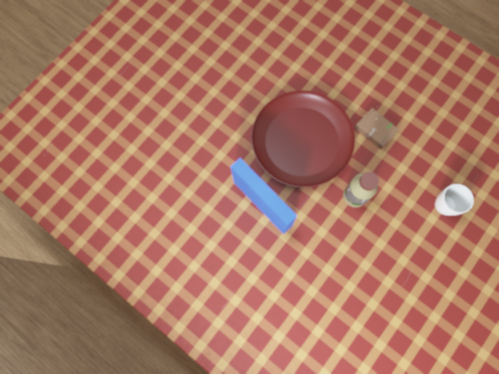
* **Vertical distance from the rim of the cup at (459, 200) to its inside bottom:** 0.05 m
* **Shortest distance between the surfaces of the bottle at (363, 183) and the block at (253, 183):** 0.11 m
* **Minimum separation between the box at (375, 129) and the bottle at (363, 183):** 0.08 m
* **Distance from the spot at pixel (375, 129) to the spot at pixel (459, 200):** 0.20 m
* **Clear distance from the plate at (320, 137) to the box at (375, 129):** 0.01 m
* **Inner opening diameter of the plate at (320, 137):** 0.20 m
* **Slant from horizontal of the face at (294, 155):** 0 deg
